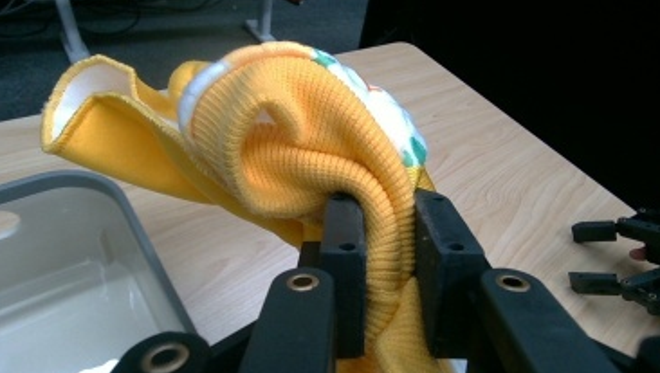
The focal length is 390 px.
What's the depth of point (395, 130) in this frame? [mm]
117mm
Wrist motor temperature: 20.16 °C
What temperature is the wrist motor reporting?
It reads 20.16 °C.
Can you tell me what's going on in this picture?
A black robotic gripper is holding a yellow-orange ribbed fabric item above a light wooden table, with a grey-rimmed tub on the left and another black gripper on the right.
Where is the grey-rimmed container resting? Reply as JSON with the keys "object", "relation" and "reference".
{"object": "grey-rimmed container", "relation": "on", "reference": "table"}
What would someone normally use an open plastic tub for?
It is normally used for holding or storing things.
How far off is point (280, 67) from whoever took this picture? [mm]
95mm
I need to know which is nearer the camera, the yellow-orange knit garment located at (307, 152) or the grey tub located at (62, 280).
the yellow-orange knit garment
